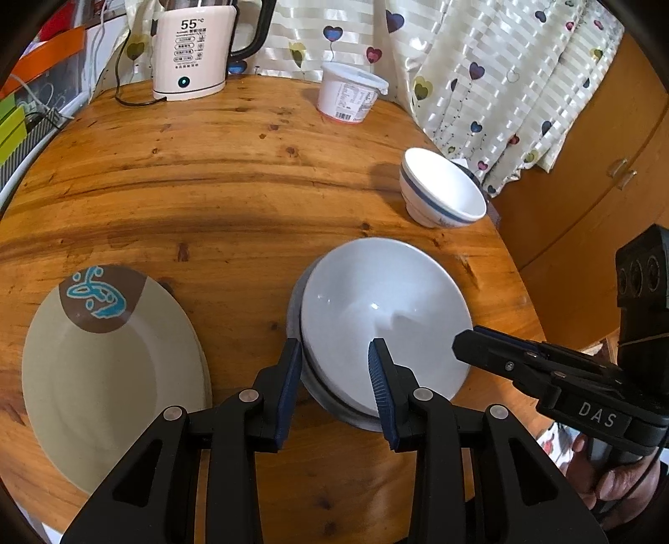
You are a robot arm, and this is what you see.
What's the depth to the spot at pixel 321,263? about 13.9 cm
What's the depth to the white bowl seen at 376,314? about 17.6 cm
What's the depth to the spot at pixel 327,248? about 22.8 cm
What's the depth to the spot at pixel 175,274? about 17.2 cm
What's the depth to the spot at pixel 280,113? about 33.9 cm
What's the depth to the spot at pixel 209,289? about 17.6 cm
